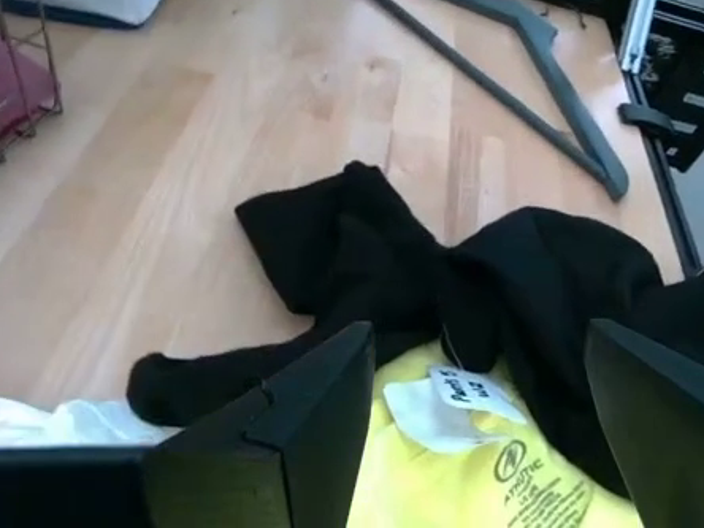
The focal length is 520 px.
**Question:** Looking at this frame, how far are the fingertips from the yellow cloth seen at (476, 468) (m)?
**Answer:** I estimate 0.107m.

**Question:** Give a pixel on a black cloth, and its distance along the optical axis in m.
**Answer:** (457, 281), 0.239m

